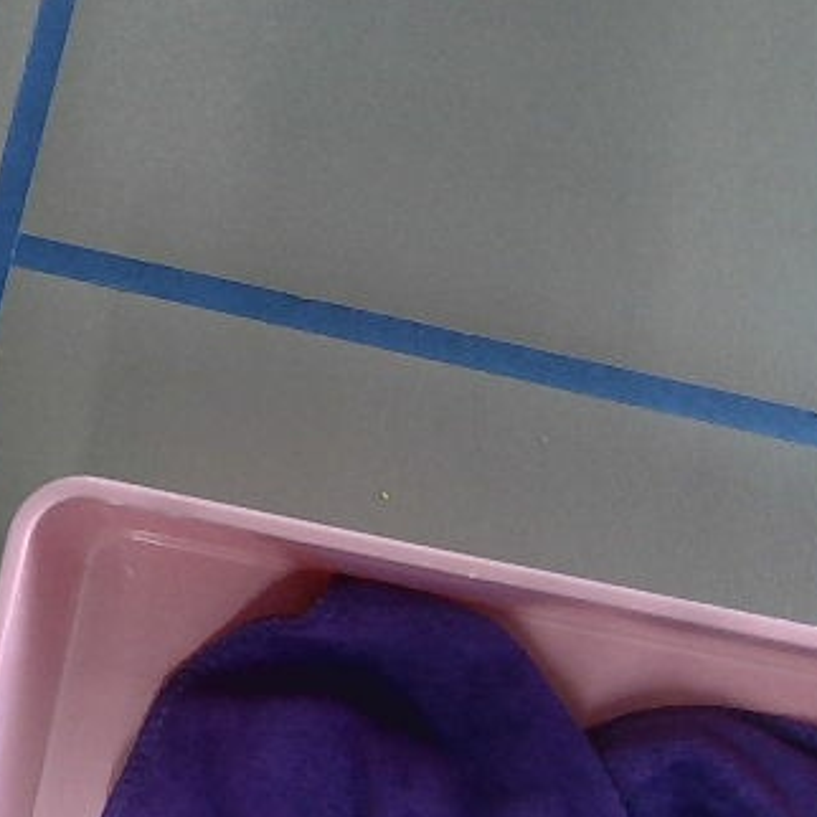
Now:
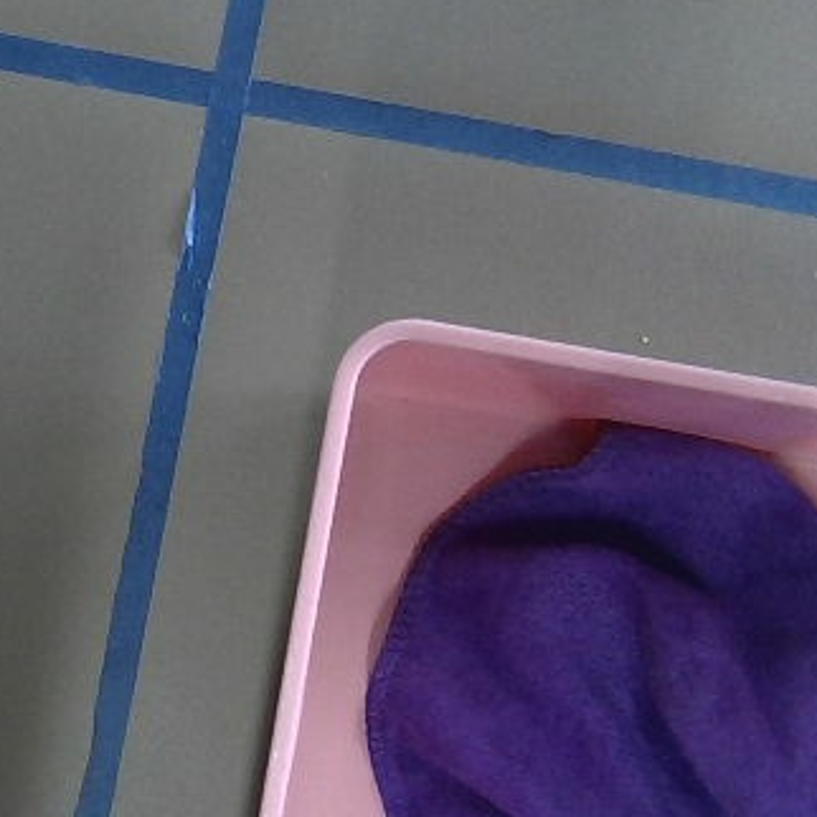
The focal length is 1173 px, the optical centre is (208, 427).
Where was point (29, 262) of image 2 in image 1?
out of view
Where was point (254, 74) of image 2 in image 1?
[23, 229]
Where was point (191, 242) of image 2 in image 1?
out of view
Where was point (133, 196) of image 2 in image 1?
out of view
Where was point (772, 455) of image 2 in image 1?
[496, 611]
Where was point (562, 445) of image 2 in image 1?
[301, 594]
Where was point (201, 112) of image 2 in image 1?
out of view
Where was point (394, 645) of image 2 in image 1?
[126, 790]
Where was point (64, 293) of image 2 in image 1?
out of view
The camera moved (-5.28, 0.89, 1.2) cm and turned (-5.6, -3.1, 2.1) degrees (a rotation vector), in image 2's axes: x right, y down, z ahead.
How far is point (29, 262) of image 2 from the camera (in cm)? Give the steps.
Same point in image 1: out of view, so can't triangulate
Depth ≈ 33.7 cm
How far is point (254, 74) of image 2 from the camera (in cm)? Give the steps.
Same point in image 1: (23, 229)
Lens distortion: small
Without the rotation = (23, 229) rotated by (5.6, 3.1, -2.1) degrees = (75, 117)
Parallax in x = 75 - 254 = -179 px
Pixels from centre = 75 - 208 = -133 px
Depth = (focal length * move right - pixels from centre * move ahead) / parallax = (1173 * (-5.28) - (-133) * 1.2) / (-179) = (-6193.44 - (-159.6)) / (-179) = -6033.84 / (-179) = 33.7 cm
